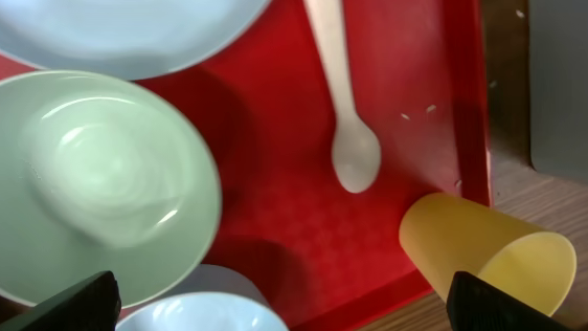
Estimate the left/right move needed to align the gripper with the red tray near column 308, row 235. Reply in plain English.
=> To be in line with the red tray, the fingertips should slide 0.016 m to the right.
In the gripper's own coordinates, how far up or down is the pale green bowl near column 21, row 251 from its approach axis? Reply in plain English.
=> In the gripper's frame, the vertical correction needed to align with the pale green bowl near column 21, row 251 is 0.040 m down.
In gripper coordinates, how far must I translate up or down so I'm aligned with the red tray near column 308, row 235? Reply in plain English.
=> For the arm to point straight at the red tray near column 308, row 235, its up/down shift in the gripper frame is 0.077 m down.
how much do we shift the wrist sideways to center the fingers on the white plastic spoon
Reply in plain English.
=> For the fingers to line up with the white plastic spoon, the hand should shift 0.046 m to the right.
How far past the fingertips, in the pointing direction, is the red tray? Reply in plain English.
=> Depth-wise, along the approach, the red tray lies in front of the fingers by 0.126 m.
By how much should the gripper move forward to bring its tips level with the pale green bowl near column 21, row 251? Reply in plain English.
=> The forward distance from the fingertips along the tool axis to the pale green bowl is 0.063 m.
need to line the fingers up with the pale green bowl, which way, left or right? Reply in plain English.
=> To line up with the pale green bowl, the gripper must shift left.
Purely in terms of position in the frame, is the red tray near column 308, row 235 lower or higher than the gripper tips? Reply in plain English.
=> The red tray near column 308, row 235 is higher in the frame.
